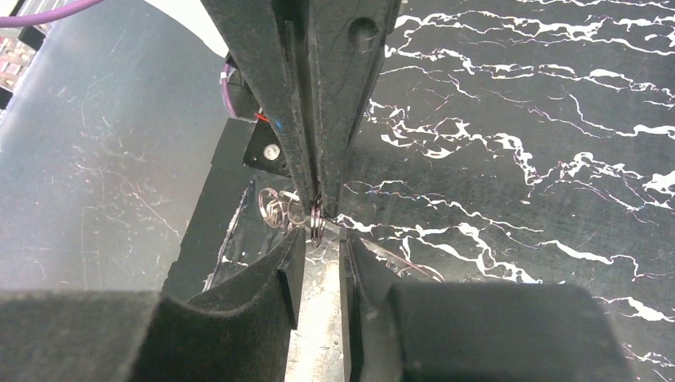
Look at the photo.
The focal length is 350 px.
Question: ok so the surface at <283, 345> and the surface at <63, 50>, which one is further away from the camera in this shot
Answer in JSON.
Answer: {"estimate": "surface at <63, 50>"}

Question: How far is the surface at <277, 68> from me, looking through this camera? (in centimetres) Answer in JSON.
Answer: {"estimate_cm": 10.1}

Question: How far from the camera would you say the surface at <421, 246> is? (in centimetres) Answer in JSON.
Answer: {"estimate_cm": 35.4}

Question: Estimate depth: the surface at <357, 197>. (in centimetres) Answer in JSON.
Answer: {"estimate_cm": 38.1}

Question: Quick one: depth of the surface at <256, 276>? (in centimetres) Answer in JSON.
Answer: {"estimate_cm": 9.0}

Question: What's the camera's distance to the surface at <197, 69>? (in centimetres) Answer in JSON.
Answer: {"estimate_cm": 47.4}

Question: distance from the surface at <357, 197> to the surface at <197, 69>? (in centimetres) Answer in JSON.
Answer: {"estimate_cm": 29.3}

